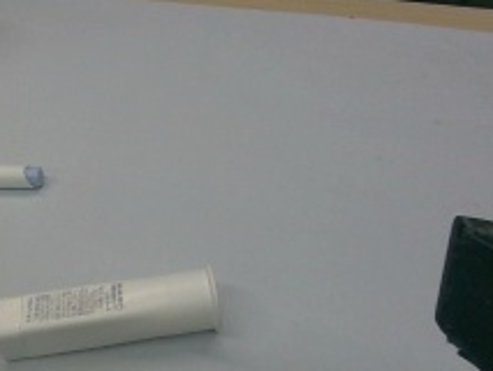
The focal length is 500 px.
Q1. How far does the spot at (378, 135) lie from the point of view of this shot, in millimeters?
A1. 306 millimeters

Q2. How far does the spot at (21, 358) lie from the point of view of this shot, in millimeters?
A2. 187 millimeters

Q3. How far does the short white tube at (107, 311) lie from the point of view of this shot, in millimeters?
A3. 183 millimeters

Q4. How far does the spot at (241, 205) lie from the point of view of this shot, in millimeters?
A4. 258 millimeters

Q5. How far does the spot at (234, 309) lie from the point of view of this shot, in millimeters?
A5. 213 millimeters

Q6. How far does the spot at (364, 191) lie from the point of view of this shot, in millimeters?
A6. 271 millimeters

